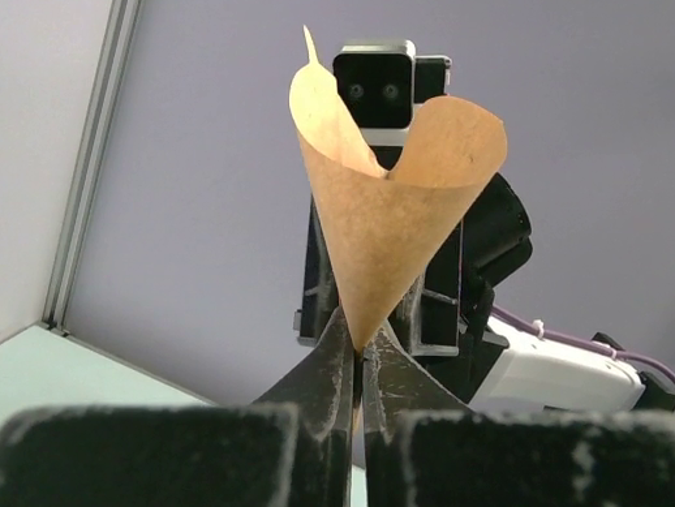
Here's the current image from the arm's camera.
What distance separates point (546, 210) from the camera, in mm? 763
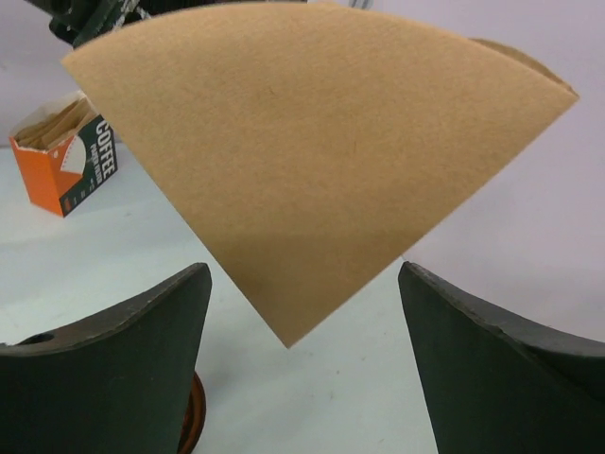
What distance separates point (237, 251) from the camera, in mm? 118
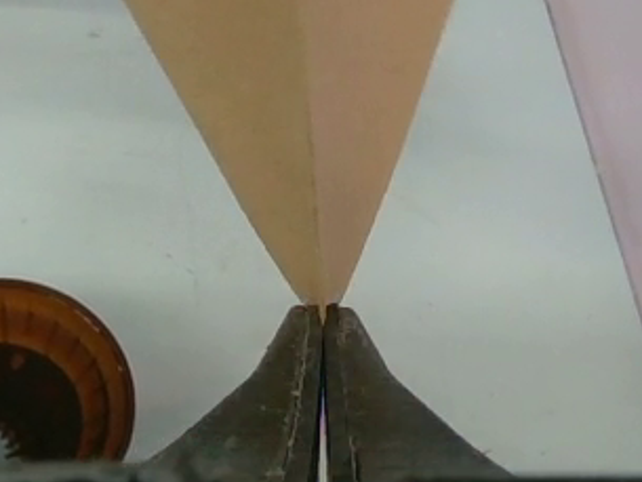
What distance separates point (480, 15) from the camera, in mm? 817
